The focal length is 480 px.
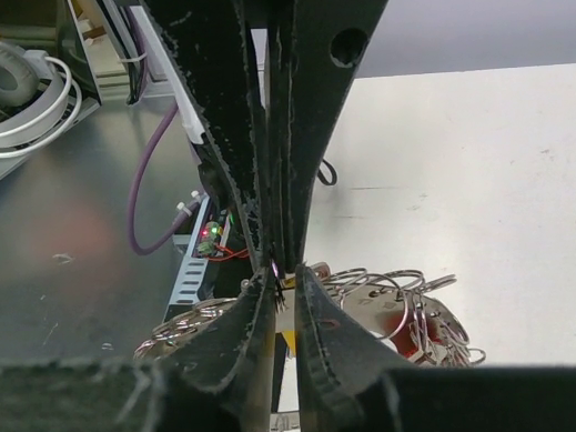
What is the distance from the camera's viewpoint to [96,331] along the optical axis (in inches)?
18.70

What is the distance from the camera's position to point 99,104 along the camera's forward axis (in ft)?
2.382

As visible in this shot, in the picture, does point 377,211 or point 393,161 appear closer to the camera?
point 377,211

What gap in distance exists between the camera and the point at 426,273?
1.471 feet

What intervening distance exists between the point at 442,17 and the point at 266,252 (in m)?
0.628

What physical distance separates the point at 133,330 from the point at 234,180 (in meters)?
0.390

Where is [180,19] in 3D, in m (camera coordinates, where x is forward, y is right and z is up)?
(0.091, -0.020, 0.037)

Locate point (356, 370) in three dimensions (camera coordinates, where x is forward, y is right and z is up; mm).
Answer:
(73, 11, -24)

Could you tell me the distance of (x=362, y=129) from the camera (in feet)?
1.950

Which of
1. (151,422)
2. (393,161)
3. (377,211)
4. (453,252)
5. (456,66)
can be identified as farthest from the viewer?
(456,66)

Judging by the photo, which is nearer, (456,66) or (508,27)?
(508,27)

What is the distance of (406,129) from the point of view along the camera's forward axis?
0.579 meters

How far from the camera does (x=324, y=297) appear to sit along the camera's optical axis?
11.5cm

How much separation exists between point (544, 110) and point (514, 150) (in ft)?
0.254

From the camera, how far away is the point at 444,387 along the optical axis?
3.2 centimetres

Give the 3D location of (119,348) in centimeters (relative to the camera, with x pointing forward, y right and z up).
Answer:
(45.9, -16.2, -12.7)

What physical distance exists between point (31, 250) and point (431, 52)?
1.968 feet

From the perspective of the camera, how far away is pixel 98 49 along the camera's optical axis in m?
0.731

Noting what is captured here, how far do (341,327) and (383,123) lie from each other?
1.729 ft

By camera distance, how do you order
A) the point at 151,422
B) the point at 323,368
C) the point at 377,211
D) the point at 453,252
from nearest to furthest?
the point at 151,422
the point at 323,368
the point at 453,252
the point at 377,211

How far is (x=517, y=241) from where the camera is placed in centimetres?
45.2

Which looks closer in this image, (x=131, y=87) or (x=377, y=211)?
(x=377, y=211)

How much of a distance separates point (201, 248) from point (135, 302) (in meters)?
0.087
